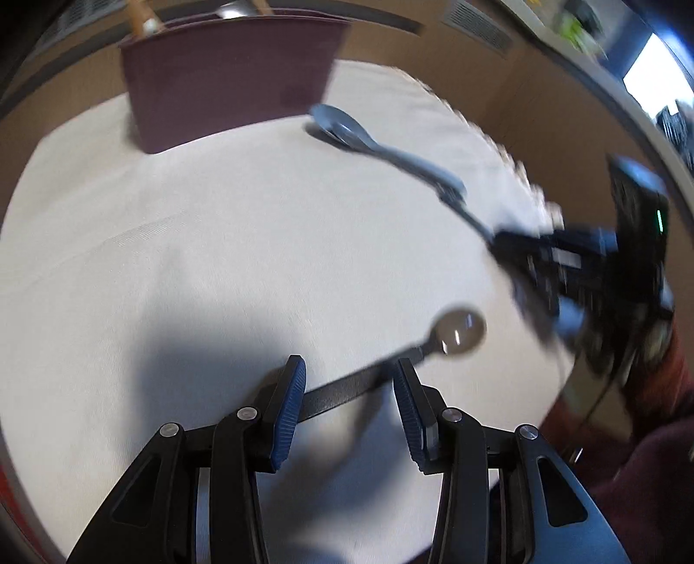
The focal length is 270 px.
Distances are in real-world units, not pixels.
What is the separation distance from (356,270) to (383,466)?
0.112 metres

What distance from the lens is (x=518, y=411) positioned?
0.150 metres

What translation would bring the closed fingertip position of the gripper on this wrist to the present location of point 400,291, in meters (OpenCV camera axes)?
(0.032, -0.036, 0.031)

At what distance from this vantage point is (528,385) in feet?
0.528

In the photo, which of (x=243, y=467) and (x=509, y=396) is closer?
(x=243, y=467)

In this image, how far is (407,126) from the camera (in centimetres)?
25.4

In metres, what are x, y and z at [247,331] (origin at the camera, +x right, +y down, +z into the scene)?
(-0.051, 0.019, 0.127)

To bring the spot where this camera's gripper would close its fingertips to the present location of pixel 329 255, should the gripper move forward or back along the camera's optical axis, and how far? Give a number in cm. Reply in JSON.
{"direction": "forward", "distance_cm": 2.7}

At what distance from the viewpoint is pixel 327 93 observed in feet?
0.817

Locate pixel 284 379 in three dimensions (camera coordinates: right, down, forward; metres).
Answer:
(-0.025, 0.034, 0.098)

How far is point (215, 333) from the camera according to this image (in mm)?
122

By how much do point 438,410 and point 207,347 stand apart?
0.108 m

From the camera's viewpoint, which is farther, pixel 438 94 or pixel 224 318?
pixel 438 94

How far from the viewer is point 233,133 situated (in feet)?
0.599

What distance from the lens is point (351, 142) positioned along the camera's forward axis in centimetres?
19.9

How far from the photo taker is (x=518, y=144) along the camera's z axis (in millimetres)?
597

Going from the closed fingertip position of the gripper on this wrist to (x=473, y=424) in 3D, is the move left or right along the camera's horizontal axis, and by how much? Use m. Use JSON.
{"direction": "right", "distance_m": 0.040}

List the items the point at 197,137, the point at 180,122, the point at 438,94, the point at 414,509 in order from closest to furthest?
the point at 414,509 < the point at 180,122 < the point at 197,137 < the point at 438,94

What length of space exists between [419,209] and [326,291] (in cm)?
10.6

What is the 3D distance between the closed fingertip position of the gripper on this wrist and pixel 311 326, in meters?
0.027

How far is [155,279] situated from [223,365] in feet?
0.211

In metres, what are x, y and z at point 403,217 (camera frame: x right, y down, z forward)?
(0.041, -0.056, 0.188)

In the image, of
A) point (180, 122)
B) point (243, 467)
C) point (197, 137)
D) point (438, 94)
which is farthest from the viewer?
point (438, 94)

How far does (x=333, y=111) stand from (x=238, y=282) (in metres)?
0.171

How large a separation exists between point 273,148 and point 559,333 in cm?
30.5

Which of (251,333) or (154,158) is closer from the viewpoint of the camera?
(251,333)

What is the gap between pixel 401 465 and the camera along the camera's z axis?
4.64 inches
